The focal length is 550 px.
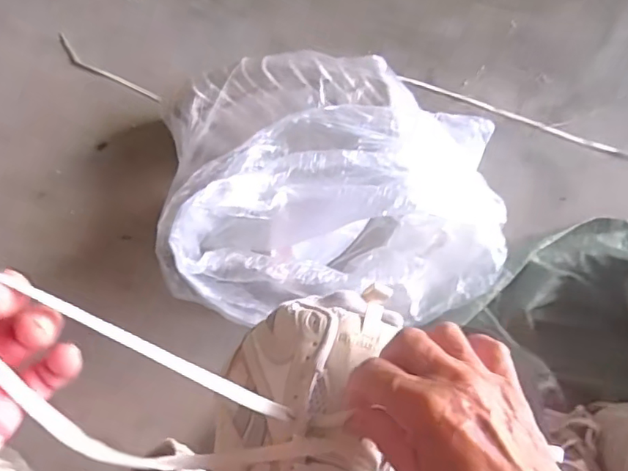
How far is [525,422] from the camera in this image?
0.907ft

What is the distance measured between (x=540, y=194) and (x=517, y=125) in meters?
0.14

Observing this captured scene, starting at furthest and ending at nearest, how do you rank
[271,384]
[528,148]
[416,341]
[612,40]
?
1. [612,40]
2. [528,148]
3. [271,384]
4. [416,341]

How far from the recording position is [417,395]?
0.27 metres

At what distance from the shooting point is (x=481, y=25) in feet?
3.51

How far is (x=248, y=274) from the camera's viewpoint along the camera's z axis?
0.66m

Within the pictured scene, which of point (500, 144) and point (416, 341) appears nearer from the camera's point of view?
point (416, 341)

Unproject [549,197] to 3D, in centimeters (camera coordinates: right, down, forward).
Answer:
(38.6, -6.2, 89.6)

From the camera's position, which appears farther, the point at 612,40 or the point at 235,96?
the point at 612,40

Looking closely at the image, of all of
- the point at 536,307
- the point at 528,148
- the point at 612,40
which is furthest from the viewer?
the point at 612,40

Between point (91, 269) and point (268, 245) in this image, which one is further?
point (91, 269)

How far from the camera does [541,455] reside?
0.26m

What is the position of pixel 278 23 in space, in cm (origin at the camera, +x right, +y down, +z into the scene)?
(-7.3, -42.9, 111.2)

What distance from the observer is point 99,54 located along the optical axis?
1.04 metres

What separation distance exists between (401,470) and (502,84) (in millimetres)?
871

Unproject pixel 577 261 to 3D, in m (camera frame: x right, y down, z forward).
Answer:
(0.385, 0.038, 0.802)

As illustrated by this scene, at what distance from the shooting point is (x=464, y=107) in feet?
3.26

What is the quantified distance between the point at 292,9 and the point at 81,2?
0.42 meters

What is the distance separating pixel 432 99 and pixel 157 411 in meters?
0.70

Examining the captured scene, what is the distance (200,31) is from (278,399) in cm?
93.8

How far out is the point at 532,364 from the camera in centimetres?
71.0

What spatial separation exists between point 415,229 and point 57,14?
0.82m

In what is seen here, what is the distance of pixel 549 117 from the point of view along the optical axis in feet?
3.18
